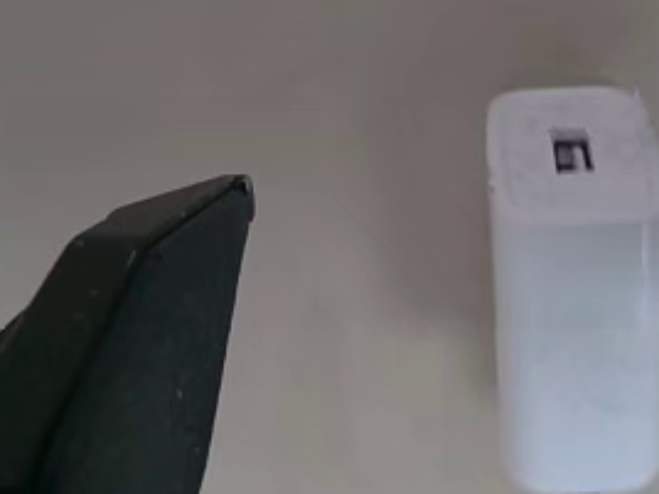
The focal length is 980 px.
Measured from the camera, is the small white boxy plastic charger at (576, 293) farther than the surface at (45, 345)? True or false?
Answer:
True
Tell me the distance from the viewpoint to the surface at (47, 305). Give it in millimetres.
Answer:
The depth is 74 mm.
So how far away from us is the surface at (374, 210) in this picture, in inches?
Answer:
Maybe 5.8 in.
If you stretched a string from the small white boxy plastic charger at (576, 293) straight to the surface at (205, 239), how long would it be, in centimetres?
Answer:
Somewhere around 4.8 cm.
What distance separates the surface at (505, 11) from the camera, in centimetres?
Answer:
Maybe 13.4 cm.
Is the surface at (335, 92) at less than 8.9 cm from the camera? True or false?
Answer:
False
